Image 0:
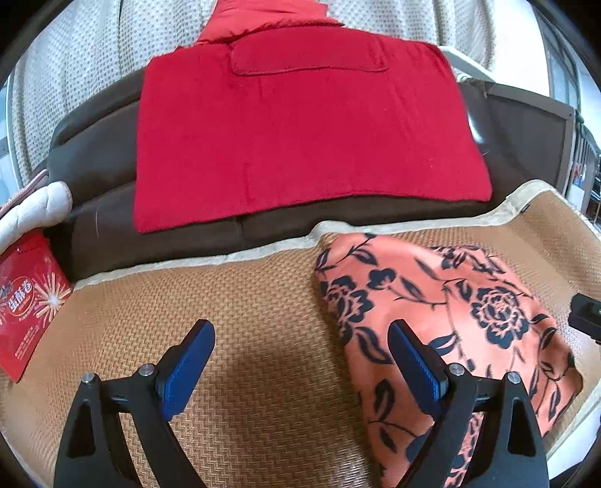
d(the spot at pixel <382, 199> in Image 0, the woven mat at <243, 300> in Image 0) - 13 inches
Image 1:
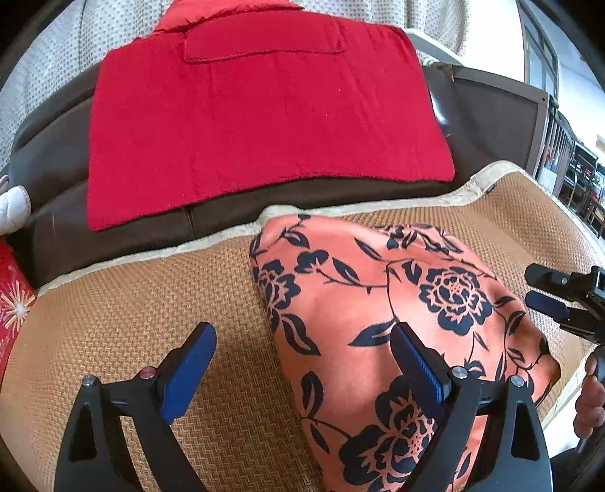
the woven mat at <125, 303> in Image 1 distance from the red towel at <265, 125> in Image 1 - 15 inches
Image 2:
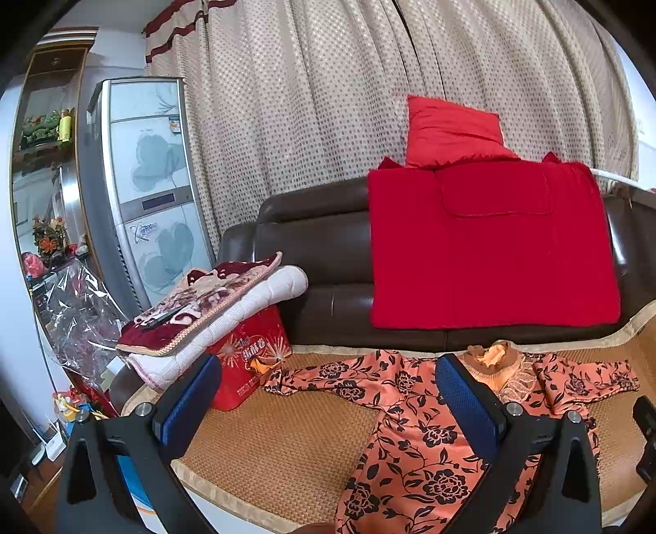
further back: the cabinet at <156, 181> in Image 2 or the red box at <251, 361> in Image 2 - the cabinet
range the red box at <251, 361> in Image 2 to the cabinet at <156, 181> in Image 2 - 38 inches
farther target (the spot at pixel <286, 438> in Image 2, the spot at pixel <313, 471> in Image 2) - the spot at pixel <286, 438> in Image 2
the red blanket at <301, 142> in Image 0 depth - 16 inches
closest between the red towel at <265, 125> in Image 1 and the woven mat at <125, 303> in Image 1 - the woven mat
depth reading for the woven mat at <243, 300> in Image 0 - 12 inches
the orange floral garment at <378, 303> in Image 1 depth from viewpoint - 6 inches
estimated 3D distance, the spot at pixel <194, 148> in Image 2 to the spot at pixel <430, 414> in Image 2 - 58 inches
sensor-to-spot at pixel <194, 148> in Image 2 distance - 42 inches
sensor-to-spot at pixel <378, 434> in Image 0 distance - 4 inches
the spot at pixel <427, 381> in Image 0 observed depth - 3 inches
